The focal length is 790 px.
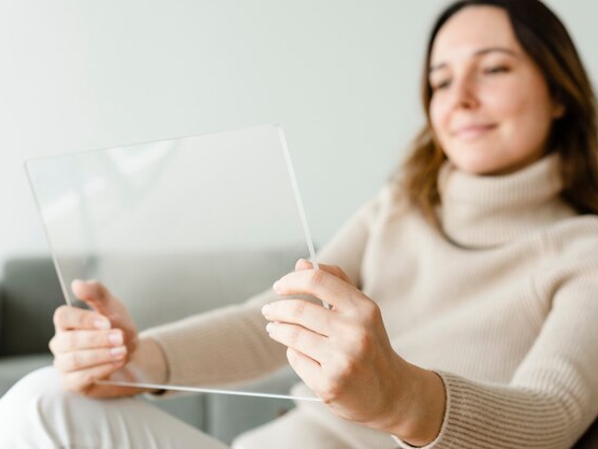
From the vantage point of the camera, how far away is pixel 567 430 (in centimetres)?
84

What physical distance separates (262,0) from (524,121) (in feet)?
3.89

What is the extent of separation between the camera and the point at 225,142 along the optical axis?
29.2 inches

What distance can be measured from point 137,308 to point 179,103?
4.56ft

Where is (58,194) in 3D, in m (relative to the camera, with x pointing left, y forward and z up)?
(0.26, 0.86, 0.03)

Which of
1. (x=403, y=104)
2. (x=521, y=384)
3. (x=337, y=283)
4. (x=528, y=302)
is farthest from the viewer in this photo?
(x=403, y=104)

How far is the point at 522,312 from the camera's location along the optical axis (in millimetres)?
1059

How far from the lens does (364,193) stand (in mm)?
2184

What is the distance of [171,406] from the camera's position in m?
1.76

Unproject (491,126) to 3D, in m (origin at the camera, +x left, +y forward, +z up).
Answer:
(-0.28, 1.17, 0.14)

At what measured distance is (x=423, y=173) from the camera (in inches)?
51.9

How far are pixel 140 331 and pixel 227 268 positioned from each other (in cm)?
17

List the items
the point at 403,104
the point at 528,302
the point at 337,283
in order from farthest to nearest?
1. the point at 403,104
2. the point at 528,302
3. the point at 337,283

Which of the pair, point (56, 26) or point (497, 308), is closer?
point (497, 308)

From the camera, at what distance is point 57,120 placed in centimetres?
227

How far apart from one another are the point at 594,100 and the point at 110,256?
812 millimetres

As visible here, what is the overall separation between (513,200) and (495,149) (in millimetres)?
79

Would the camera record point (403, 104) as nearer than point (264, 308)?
No

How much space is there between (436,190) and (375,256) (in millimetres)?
178

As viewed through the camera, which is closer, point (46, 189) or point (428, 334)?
point (46, 189)

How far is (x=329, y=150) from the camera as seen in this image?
218cm

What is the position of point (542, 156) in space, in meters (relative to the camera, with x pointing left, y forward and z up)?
(-0.39, 1.26, 0.11)

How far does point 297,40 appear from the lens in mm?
2166
